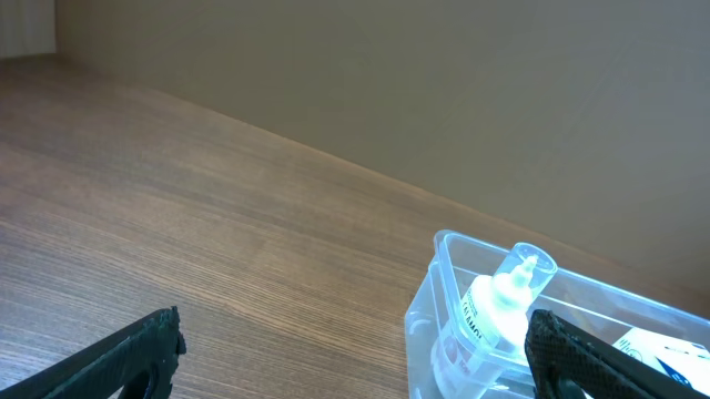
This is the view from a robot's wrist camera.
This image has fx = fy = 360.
By how much does the camera's distance to point [541, 142] exceed its distance to point [307, 337]? Point [541, 142] sits 27.7 cm further back.
Compute the norm of the vector from point [311, 194] to point [318, 333]. My estimate is 22.3 cm.
What distance separates point [311, 194] from the camera? Roughly 48.7 cm.
camera to point [318, 333] distance pls 30.1 cm.
Note to self: check how much farther point [444, 80] is from the camera than point [208, 184]. The gap is 11.7 cm.
